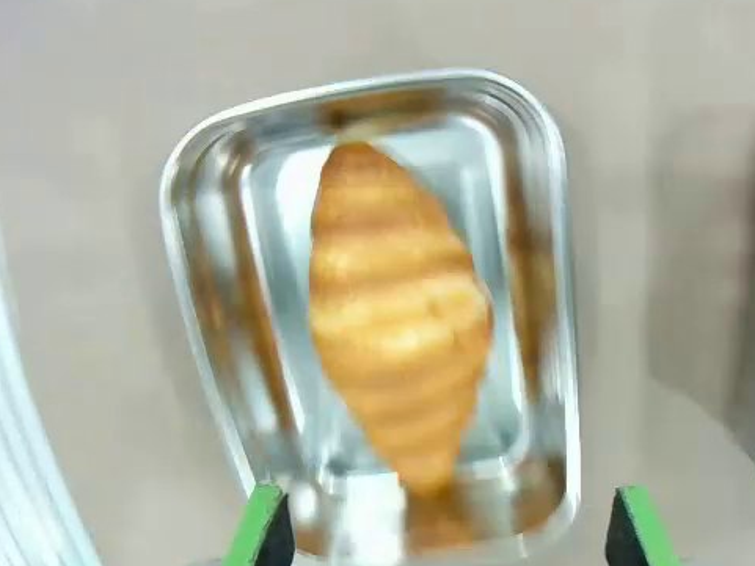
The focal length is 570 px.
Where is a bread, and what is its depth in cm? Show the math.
Position in the image: (401, 309)
Edge pixels: (310, 319), (492, 319)
Size in pixels = 492 - 310 = 182 px
Real size ≈ 6.7 cm
Distance from the camera = focal length * real size / size in pixels = 570 * 6.7 / 182 = 21.0 cm
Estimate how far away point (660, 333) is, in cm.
25.2
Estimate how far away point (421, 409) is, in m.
0.215
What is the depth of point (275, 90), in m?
0.207
